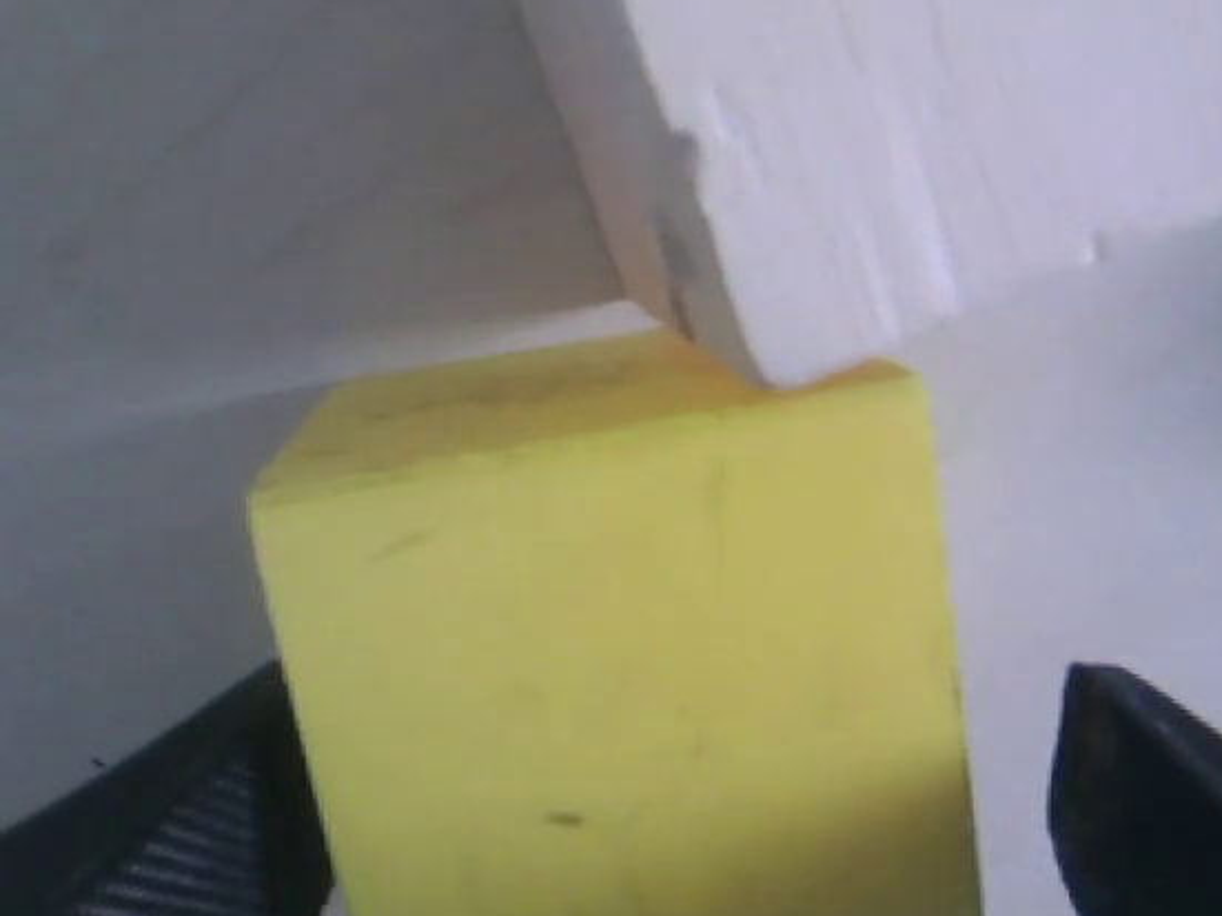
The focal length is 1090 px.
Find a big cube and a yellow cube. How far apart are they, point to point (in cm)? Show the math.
Big cube: at (999, 118), depth ≈ 7.1 cm
Yellow cube: at (633, 675), depth ≈ 9.5 cm
Offset in the image plane ≈ 4.8 cm
Depth offset = 9.5 − 7.1 = 2.4 cm
Straight-line distance = √(offset in the image plane² + depth offset²) = √(4.8² + 2.4²) = 5.4 cm
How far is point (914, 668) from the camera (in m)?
0.101
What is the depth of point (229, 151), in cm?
13.6
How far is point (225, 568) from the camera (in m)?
0.145
